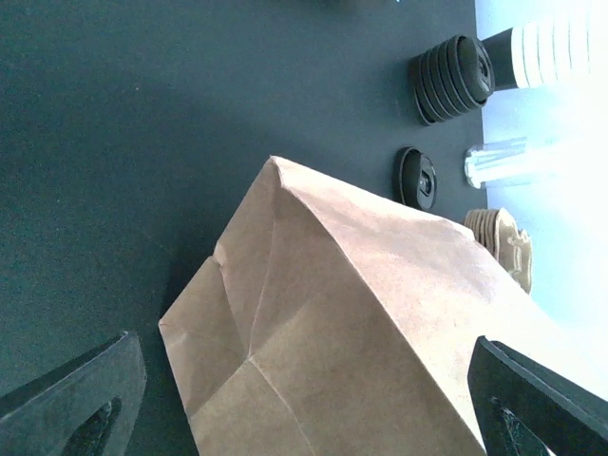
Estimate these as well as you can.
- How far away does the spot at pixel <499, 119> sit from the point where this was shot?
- approx. 728 mm
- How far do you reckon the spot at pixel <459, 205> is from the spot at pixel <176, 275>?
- approx. 492 mm
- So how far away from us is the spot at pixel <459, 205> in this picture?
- approx. 584 mm
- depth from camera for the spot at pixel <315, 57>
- approx. 317 mm
